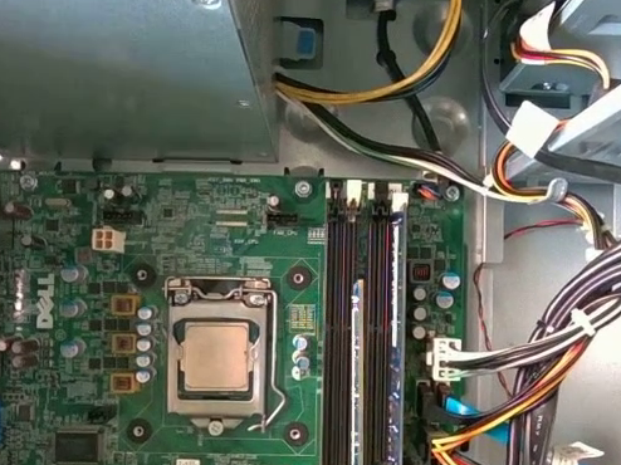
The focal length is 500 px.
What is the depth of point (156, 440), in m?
0.241
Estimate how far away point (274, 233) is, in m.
0.244
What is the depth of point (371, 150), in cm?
23.9
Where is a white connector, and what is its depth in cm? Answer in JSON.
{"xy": [106, 239], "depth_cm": 22.9}
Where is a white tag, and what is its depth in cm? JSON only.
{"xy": [533, 127], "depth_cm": 17.3}
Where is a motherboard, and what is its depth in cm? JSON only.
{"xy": [159, 337], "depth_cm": 23.9}
